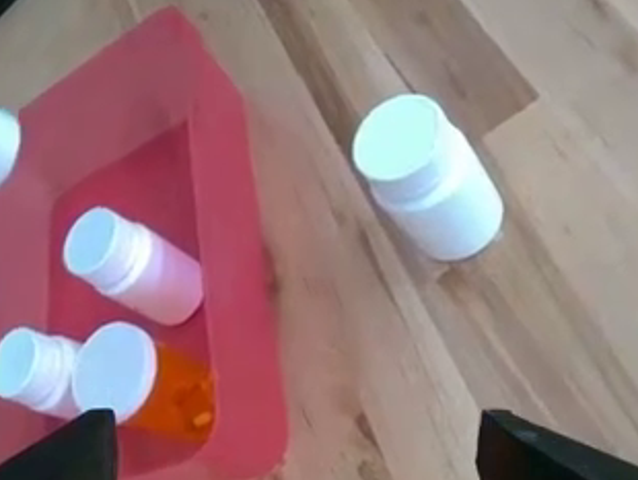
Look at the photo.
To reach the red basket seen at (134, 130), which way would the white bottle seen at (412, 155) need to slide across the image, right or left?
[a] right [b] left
b
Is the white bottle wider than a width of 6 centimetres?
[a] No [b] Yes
a
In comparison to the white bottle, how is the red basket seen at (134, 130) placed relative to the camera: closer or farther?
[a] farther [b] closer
a
